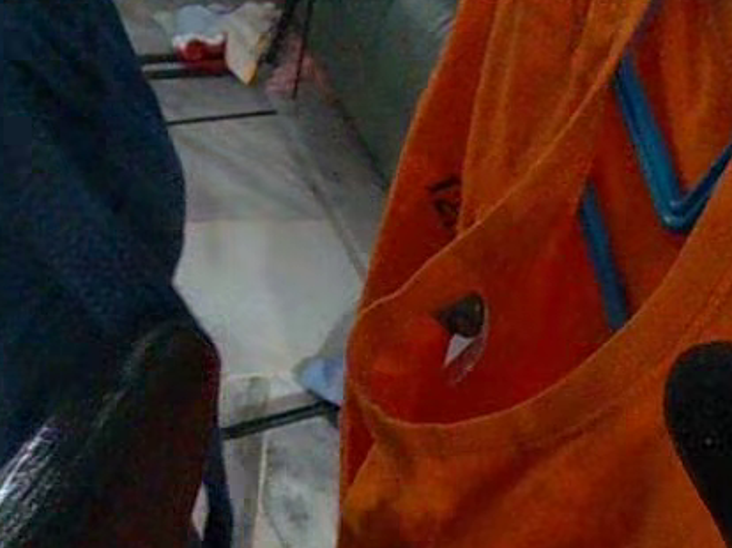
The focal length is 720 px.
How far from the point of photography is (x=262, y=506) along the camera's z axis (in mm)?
870

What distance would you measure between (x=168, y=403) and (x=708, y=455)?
68 millimetres

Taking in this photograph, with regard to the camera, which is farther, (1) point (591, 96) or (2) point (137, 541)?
(1) point (591, 96)

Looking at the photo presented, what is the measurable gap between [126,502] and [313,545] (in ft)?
2.75

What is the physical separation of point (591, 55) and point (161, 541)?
0.622 feet

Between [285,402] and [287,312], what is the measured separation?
139mm

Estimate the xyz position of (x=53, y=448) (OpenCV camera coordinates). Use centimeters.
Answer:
(-2.9, 1.7, 6.9)

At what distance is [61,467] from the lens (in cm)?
6.6

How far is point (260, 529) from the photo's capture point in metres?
0.85

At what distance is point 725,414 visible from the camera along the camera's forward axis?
0.284ft

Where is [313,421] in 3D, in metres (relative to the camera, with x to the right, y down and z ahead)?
(-0.066, 0.193, 0.934)

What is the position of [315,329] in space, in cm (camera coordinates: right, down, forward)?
(-6.8, 7.9, 101.5)

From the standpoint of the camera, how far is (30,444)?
7.1 cm

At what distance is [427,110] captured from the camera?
33.1 cm

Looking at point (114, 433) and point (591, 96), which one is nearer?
point (114, 433)

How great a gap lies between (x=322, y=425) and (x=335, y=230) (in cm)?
33.5

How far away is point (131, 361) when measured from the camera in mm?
84

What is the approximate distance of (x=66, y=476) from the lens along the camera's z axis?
0.07 m

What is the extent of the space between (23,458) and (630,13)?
0.632 ft

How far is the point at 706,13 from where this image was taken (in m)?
0.18
